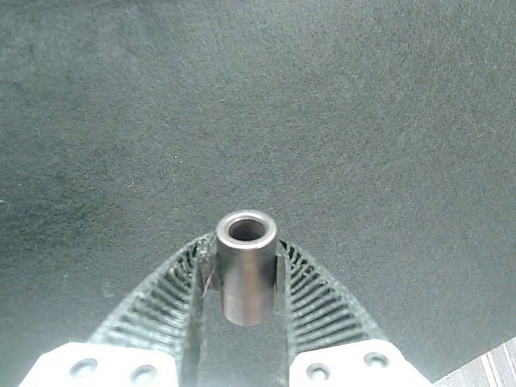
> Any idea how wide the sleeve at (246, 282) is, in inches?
Probably around 0.8 inches.
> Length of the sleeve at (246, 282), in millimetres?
Best guess, 41 millimetres.
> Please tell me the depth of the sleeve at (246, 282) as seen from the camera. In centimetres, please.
It's about 11.9 centimetres away.
